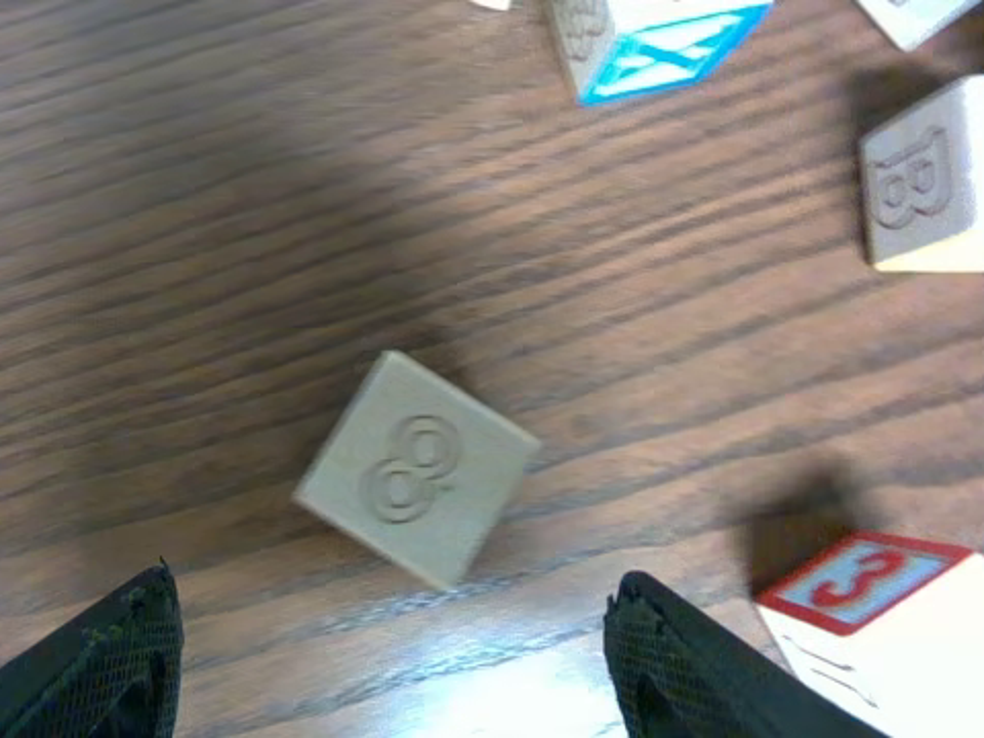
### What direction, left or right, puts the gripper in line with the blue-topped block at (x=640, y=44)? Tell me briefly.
My answer: right.

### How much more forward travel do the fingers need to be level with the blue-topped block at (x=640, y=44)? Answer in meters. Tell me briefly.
About 0.08 m, forward only.

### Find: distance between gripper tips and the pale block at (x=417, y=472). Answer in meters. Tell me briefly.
My estimate: 0.02 m.

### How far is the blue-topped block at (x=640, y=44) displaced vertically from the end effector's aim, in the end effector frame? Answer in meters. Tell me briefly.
Around 0.07 m up, I think.

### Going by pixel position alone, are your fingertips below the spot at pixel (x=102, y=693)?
No.

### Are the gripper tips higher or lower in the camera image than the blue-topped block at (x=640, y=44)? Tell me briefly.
In the camera image, the gripper tips appear lower than the blue-topped block at (x=640, y=44).

